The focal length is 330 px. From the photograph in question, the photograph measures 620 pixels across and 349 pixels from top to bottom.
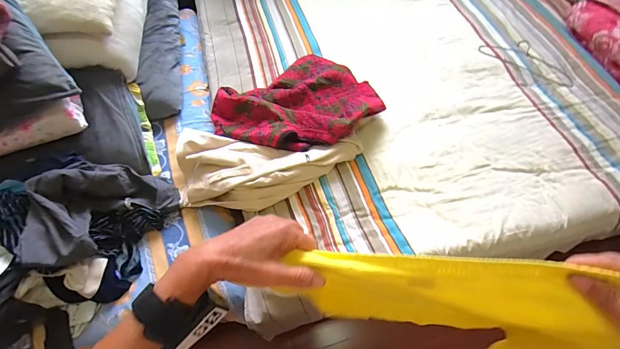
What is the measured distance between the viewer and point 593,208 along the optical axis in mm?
972

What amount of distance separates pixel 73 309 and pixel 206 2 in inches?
49.10

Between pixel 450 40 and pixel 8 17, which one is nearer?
pixel 8 17

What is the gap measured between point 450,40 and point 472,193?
2.213ft

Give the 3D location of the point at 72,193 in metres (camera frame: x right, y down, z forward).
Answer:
(-0.620, 0.049, 0.856)

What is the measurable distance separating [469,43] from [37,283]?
5.230ft

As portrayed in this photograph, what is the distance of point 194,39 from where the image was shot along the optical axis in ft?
4.48

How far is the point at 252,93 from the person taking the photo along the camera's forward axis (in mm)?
1171

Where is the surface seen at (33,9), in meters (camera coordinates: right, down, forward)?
(-0.717, -0.428, 0.849)

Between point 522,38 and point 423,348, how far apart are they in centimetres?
128.1

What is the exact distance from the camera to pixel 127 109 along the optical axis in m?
1.02

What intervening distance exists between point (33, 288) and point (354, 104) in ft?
3.29

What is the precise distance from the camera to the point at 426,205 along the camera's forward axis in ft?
3.35

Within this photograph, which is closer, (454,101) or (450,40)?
(454,101)

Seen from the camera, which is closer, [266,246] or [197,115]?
[266,246]

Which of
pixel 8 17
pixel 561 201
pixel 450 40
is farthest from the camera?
pixel 450 40

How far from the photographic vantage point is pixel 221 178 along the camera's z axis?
3.165 ft

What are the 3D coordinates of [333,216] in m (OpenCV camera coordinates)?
(0.073, 0.129, 1.009)

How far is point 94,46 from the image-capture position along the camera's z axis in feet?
2.99

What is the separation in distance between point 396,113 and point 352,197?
1.175 feet

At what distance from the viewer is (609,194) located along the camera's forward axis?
0.98 meters

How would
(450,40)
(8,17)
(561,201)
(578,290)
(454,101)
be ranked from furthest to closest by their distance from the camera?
1. (450,40)
2. (454,101)
3. (561,201)
4. (8,17)
5. (578,290)

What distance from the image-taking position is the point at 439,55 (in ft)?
4.14
